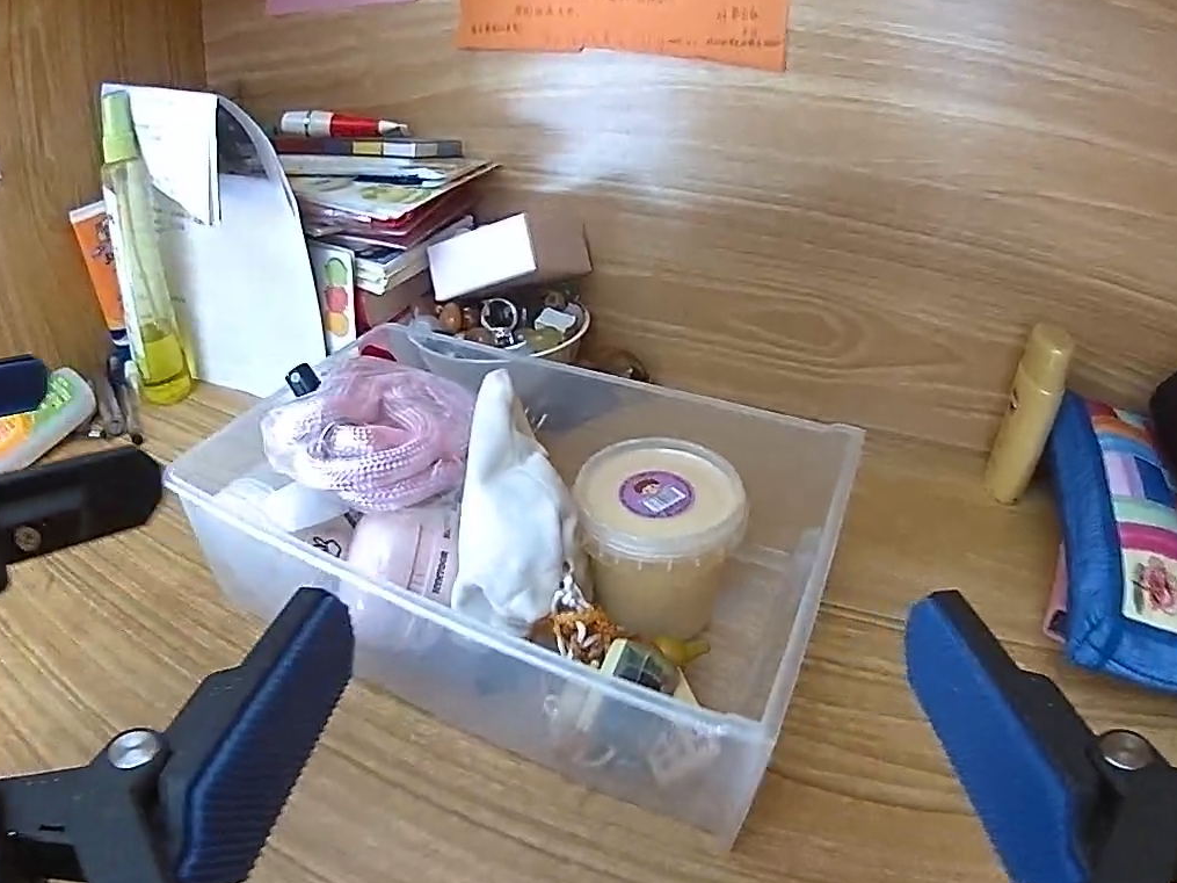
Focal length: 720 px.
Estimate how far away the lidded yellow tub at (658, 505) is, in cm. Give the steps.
Real size: about 5.9 cm
Edges: (582, 538), (742, 538)
Size in the image = 742 - 582 = 160 px
Depth = focal length * real size / size in the image = 720 * 5.9 / 160 = 26.6 cm
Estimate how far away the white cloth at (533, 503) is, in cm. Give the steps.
Real size: about 3.9 cm
Edges: (463, 496), (573, 508)
Size in the image = sqrt((573 - 463)^2 + (508 - 496)^2) = 111 px
Depth = focal length * real size / size in the image = 720 * 3.9 / 111 = 25.3 cm
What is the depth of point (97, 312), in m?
0.448
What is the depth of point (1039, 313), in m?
0.367
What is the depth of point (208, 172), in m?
0.304
